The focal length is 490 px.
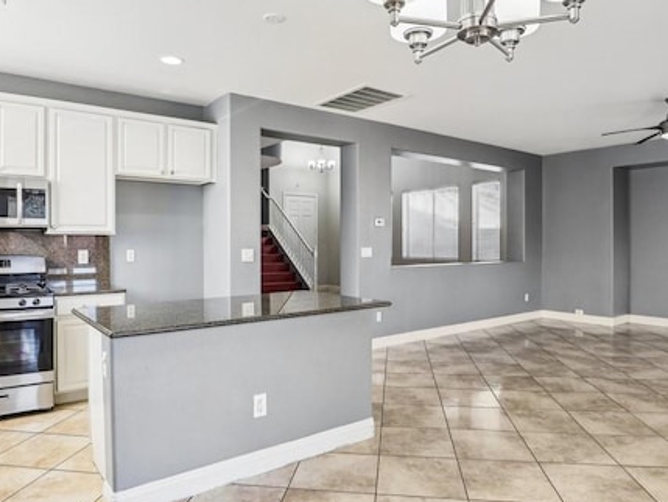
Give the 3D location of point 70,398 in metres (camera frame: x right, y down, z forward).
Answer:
(-2.11, 1.17, 3.93)

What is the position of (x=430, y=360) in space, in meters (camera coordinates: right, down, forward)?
(1.03, 1.17, 5.34)

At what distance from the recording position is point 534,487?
105 inches

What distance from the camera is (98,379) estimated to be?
2.58 m

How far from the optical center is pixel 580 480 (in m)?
2.75

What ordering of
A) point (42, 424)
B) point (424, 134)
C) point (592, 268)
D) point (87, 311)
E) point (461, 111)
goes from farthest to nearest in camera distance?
point (592, 268)
point (424, 134)
point (461, 111)
point (42, 424)
point (87, 311)

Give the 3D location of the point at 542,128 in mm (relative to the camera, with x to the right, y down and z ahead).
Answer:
(2611, -1539, 6142)

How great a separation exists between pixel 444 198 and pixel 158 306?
8.20 metres

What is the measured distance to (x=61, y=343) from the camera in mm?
3811

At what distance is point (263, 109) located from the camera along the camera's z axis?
474cm

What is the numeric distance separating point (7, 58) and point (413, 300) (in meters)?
4.84

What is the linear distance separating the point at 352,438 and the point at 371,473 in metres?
0.39

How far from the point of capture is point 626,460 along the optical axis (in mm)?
3001

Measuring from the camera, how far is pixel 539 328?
23.7 feet

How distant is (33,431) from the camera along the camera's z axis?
3367mm

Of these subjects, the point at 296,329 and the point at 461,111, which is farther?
the point at 461,111

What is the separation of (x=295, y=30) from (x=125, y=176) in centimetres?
209

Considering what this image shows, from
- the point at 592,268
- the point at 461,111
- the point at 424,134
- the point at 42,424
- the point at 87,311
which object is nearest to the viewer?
the point at 87,311

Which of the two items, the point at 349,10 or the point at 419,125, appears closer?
the point at 349,10

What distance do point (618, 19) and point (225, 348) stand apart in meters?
3.11

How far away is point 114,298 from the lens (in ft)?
13.4

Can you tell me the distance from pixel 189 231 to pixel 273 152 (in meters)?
5.48

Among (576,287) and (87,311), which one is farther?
(576,287)
